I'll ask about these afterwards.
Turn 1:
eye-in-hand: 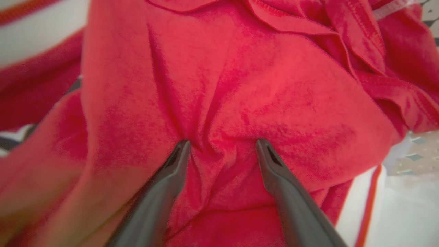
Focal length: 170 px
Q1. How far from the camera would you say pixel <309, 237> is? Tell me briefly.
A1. From the lens, pixel <309, 237> is about 5.5 cm away.

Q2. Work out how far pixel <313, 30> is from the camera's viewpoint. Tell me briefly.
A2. Looking through the camera, pixel <313, 30> is about 11.2 cm away.

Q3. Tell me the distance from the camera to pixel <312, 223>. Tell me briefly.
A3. The z-distance from the camera to pixel <312, 223> is 5.8 cm.

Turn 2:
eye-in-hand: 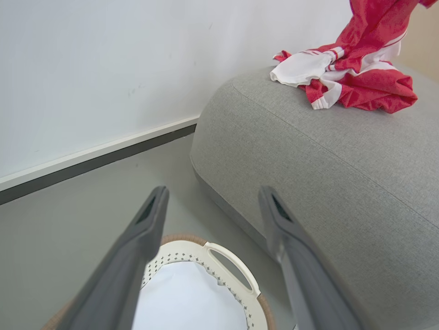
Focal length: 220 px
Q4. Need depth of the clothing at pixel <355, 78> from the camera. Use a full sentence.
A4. The camera sees the clothing at pixel <355, 78> at a depth of 38.4 cm.

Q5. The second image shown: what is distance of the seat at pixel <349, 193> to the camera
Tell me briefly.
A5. The depth of the seat at pixel <349, 193> is 33.8 cm.

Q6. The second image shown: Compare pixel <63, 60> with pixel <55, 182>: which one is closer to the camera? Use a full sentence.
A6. Of pixel <55, 182> and pixel <63, 60>, the one nearer the lens is pixel <63, 60>.

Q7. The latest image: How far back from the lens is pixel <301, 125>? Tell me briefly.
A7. By my estimate, pixel <301, 125> is 38.3 cm from the camera.

